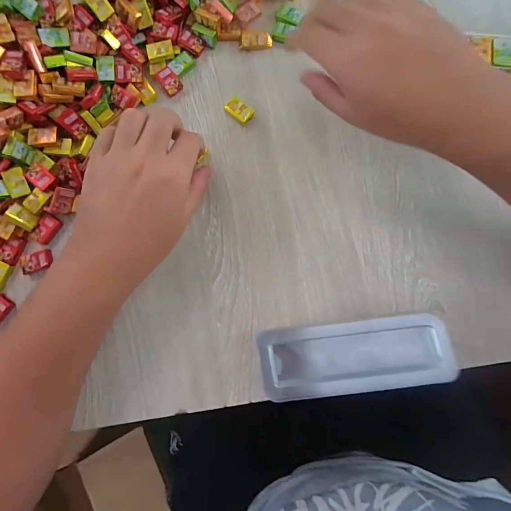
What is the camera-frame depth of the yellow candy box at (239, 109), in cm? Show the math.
Edges: (227, 101), (250, 120)
True size across the view ≈ 3.0 cm
Size in pixels = √((250 - 227)² + (120 - 101)²) = 30 px
Focal length ≈ 300 px
Distance = focal length · true size / size in pixels = 300 · 3.0 / 30 = 30.0 cm
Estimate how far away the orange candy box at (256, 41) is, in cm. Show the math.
Edges: (239, 42), (272, 42)
True size across the view ≈ 3.5 cm
Size in pixels = 272 - 239 = 33 px
Distance = focal length · true size / size in pixels = 300 · 3.5 / 33 = 31.8 cm
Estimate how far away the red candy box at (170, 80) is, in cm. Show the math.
Edges: (160, 70), (178, 93)
True size across the view ≈ 3.0 cm
Size in pixels = √((178 - 160)² + (93 - 70)²) = 29 px
Distance = focal length · true size / size in pixels = 300 · 3.0 / 29 = 31.0 cm
